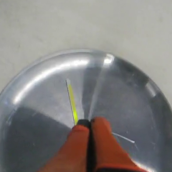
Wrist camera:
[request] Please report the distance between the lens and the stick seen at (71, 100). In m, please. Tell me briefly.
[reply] Roughly 0.325 metres.
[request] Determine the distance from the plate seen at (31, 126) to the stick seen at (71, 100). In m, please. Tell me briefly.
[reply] Estimated: 0.067 metres.
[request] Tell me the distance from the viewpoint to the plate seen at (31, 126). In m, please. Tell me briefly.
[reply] 0.310 metres from the camera.
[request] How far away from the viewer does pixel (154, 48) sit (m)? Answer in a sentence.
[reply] It's about 0.365 metres away.
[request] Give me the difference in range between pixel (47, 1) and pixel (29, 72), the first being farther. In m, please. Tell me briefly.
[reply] Approximately 0.068 metres.
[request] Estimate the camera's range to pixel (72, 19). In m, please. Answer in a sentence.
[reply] It's about 0.382 metres away.
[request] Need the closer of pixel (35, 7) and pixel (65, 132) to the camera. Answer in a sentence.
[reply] I'd say pixel (65, 132).
